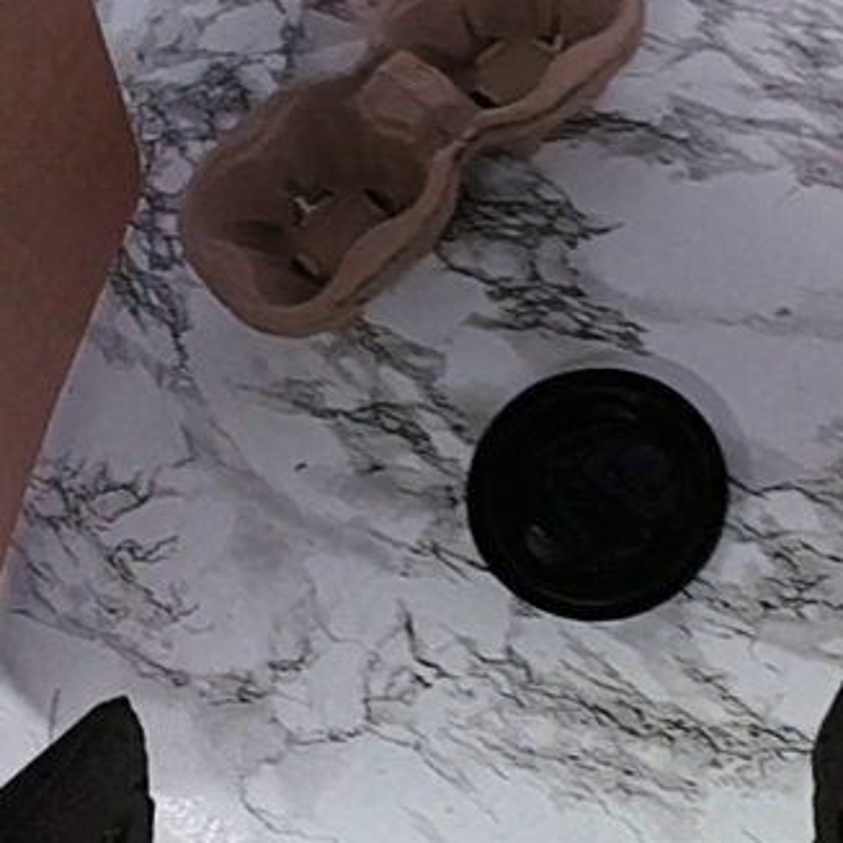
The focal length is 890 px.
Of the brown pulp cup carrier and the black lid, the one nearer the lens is the black lid.
